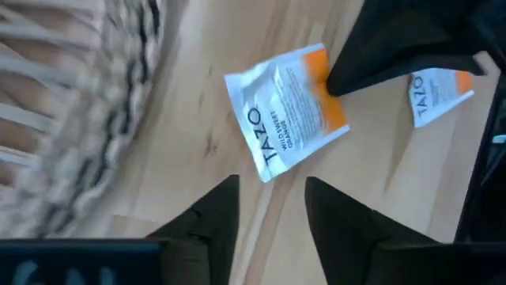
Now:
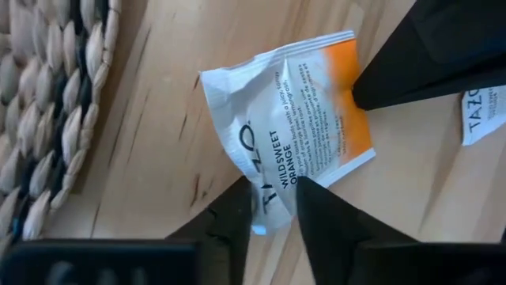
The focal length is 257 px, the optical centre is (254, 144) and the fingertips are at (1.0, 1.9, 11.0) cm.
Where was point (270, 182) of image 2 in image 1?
[272, 146]
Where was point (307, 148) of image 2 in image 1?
[297, 122]
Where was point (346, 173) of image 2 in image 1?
[329, 141]
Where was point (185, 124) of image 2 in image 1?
[202, 98]
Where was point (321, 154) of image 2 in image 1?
[308, 127]
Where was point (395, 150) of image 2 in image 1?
[362, 127]
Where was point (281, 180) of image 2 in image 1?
[281, 145]
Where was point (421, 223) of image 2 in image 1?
[384, 190]
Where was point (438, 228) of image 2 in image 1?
[400, 195]
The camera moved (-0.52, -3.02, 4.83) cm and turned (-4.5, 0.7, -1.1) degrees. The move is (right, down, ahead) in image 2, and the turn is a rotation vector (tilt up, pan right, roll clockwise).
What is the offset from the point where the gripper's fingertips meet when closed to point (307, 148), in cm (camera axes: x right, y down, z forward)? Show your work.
In image 1: (297, 122)
Lens distortion: small
With the camera's turn undone = (297, 122) rotated by (4.5, -0.7, 1.1) degrees = (295, 102)
Shift in y = 102 - 148 = -46 px
Pixels from centre = 102 - 144 = -42 px
Depth = (focal length · move down - pixels from centre · move ahead) / shift = (257 · (-3.02) - (-42) · 4.83) / (-46) = (-776.14 - (-202.86)) / (-46) = -573.28 / (-46) = 12.5 cm
Right of the camera = (x - centre x) · depth / focal length = (307 - 254) · 12.5 / 257 = 2.6 cm
Down from the camera = (y - centre y) · depth / focal length = (148 - 144) · 12.5 / 257 = 0.2 cm
Offset = (right, down, depth) - fingertips = (2.6, 0.2, 12.5) - (1.0, 1.9, 11.0) = (1.6, -1.7, 1.5) cm
Between the fingers? no
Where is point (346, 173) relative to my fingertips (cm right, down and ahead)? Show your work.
In image 1: (329, 141)
Lens distortion: small
With the camera's turn undone = (329, 141) rotated by (4.5, -0.7, 1.1) degrees = (326, 122)
Shift in y = 122 - 173 = -51 px
Pixels from centre = 122 - 144 = -22 px
Depth = (focal length · move down - pixels from centre · move ahead) / shift = (257 · (-3.02) - (-22) · 4.83) / (-51) = (-776.14 - (-106.26)) / (-51) = -669.88 / (-51) = 13.1 cm
Right of the camera = (x - centre x) · depth / focal length = (346 - 254) · 13.1 / 257 = 4.7 cm
Down from the camera = (y - centre y) · depth / focal length = (173 - 144) · 13.1 / 257 = 1.5 cm
Offset = (right, down, depth) - fingertips = (4.7, 1.5, 13.1) - (1.0, 1.9, 11.0) = (3.7, -0.4, 2.1) cm
Between the fingers? no
